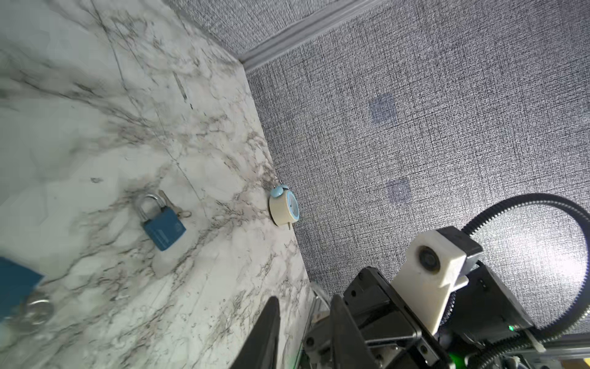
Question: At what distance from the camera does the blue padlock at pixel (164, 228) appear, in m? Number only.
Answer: 0.237

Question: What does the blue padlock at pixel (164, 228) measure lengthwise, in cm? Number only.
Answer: 6.1

